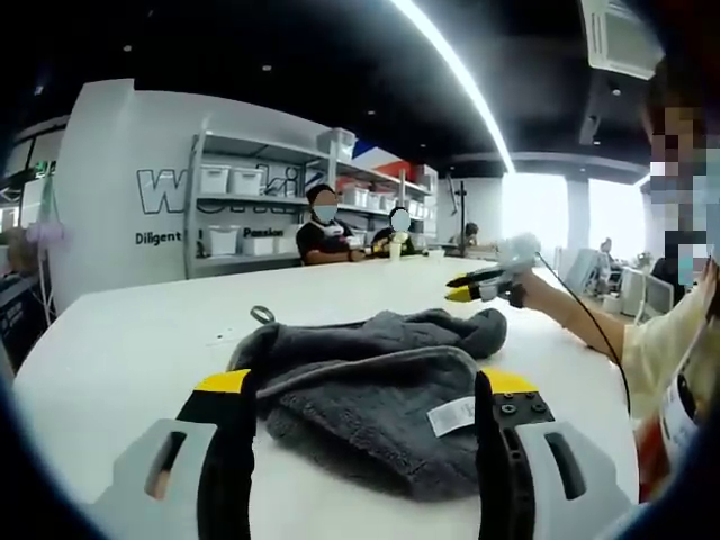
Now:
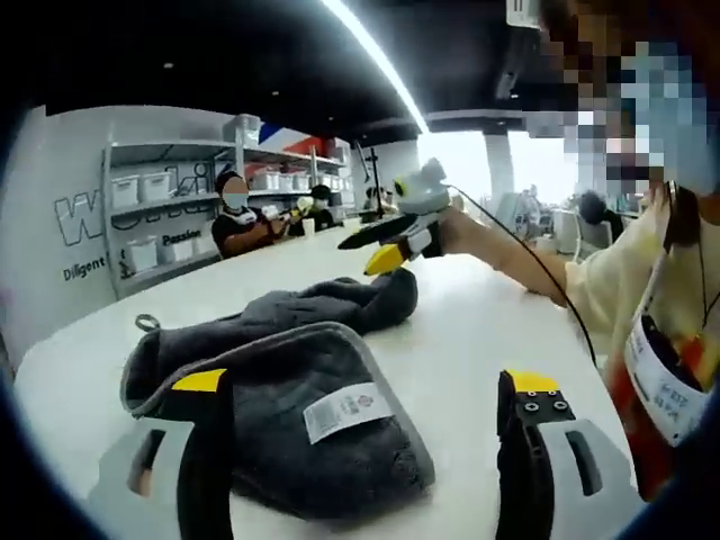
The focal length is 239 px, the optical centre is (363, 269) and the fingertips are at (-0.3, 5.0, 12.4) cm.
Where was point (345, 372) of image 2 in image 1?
[460, 387]
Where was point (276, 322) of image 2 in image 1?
[403, 340]
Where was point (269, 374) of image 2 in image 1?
[395, 380]
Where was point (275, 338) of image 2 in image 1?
[408, 353]
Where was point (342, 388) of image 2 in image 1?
[461, 398]
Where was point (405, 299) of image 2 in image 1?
[496, 338]
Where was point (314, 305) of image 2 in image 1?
[428, 330]
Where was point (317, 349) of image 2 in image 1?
[439, 366]
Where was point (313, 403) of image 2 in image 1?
[436, 407]
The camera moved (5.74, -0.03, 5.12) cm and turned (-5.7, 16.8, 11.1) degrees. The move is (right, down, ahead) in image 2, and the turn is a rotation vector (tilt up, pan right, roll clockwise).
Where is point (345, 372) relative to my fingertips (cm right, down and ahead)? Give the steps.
Same point in image 1: (460, 387)
Lens distortion: too large to triangulate
Depth ≈ 15.4 cm
Right of the camera ≈ -1.2 cm
Down from the camera ≈ 7.1 cm
Offset = (right, down, depth) - fingertips = (-1.2, 7.1, 15.4) - (-0.3, 5.0, 12.4) = (-0.9, 2.1, 3.0) cm
Would closing now pinch that exact spot? no
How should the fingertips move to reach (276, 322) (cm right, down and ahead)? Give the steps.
Same point in image 1: (403, 340)
Lens distortion: too large to triangulate
Depth ≈ 19.9 cm
Right of the camera ≈ -7.8 cm
Down from the camera ≈ 4.7 cm
Offset = (right, down, depth) - fingertips = (-7.8, 4.7, 19.9) - (-0.3, 5.0, 12.4) = (-7.5, -0.3, 7.5) cm
Would closing now pinch that exact spot? no
